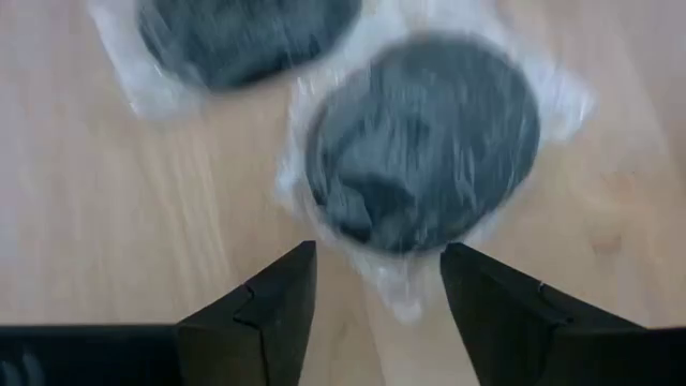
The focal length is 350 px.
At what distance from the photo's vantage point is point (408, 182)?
0.134 metres

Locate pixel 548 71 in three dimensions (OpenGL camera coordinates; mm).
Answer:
(89, 55, -151)

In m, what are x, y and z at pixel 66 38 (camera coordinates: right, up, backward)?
(-0.122, 0.069, -0.151)

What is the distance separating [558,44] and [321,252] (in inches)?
5.49

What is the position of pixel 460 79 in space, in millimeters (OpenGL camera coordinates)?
(48, 48, -143)

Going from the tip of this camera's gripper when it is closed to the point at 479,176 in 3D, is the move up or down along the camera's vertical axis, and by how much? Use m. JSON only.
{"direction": "up", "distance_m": 0.026}

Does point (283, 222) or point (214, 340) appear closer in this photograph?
point (214, 340)

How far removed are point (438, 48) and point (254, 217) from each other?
0.105 metres

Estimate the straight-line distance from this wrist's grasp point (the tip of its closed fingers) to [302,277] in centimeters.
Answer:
3.4

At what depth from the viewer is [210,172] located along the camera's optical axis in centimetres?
14.1

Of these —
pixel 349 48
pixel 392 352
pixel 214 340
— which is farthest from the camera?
pixel 349 48

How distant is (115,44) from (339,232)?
0.128 meters

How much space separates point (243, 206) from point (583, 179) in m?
0.140

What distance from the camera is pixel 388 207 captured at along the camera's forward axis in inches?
5.25

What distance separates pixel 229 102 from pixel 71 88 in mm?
69

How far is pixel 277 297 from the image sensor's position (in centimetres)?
6.8

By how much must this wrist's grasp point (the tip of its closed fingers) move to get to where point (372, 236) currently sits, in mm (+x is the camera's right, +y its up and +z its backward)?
(0, 3, -23)

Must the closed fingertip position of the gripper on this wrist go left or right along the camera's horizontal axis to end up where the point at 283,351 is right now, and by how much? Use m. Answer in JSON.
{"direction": "left", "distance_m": 0.023}

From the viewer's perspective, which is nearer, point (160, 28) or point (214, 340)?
point (214, 340)

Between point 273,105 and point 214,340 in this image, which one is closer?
point 214,340

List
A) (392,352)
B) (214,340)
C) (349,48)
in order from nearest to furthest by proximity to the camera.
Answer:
(214,340)
(392,352)
(349,48)

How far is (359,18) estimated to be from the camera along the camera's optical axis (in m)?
0.154

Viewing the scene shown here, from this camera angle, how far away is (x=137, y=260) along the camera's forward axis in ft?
0.442

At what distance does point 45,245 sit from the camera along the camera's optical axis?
135mm

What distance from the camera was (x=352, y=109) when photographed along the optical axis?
141mm

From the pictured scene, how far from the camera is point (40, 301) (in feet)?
0.432
